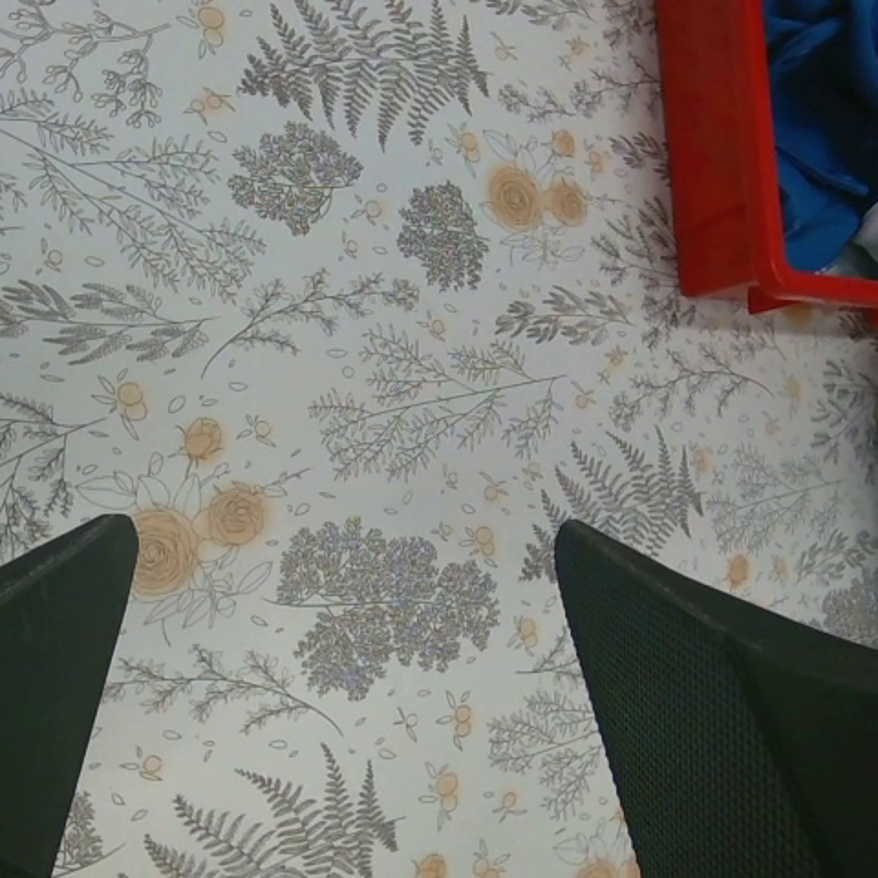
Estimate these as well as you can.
Q: In image terms, is the red tray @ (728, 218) left of the end effector?
A: no
Q: How much does the wrist need to advance for the fingertips to be even with the red tray? Give it in cm. Tell me briefly.
A: Roughly 30.2 cm ahead of the tips.
